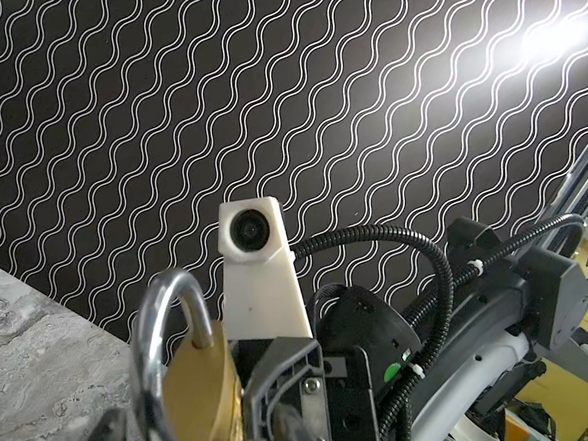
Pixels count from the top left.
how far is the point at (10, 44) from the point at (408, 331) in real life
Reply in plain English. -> My estimate is 70 cm.
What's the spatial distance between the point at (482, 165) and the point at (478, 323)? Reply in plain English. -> Just about 42 cm.
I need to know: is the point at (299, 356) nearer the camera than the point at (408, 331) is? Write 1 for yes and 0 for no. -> 1
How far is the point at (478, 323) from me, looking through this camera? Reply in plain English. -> The camera is 36 cm from the point at (478, 323).
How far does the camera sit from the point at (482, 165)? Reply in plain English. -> Maybe 71 cm.
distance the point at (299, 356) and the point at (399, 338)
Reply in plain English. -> roughly 13 cm
